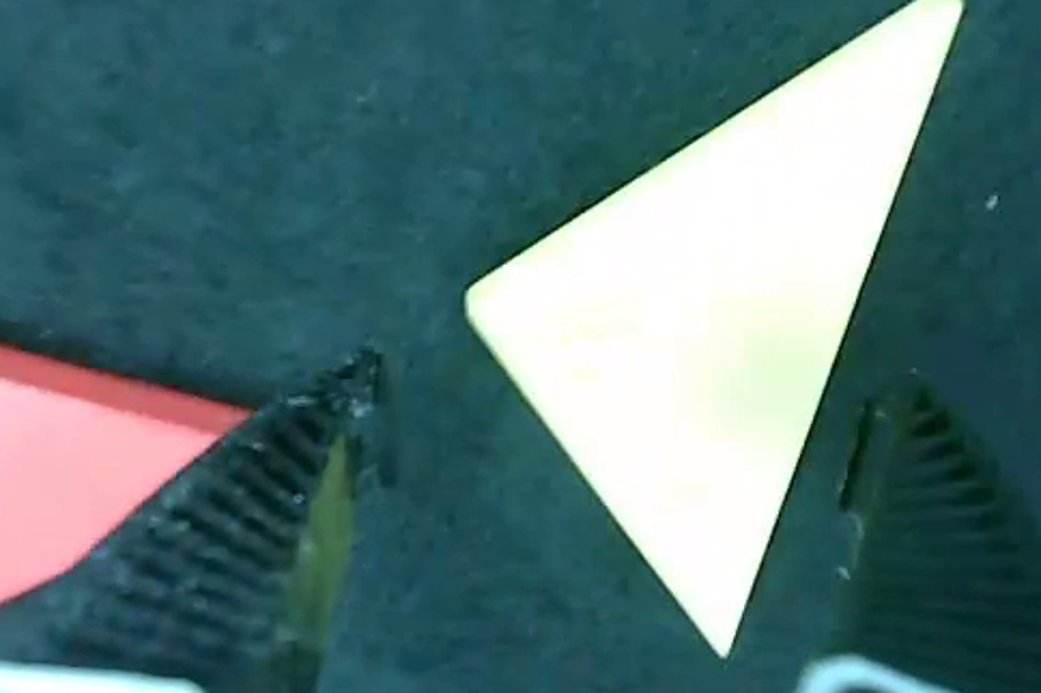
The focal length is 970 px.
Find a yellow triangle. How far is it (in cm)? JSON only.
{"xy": [728, 244], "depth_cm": 12.4}
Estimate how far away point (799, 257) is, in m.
0.126
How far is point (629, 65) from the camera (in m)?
0.119
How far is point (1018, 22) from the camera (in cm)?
11.7
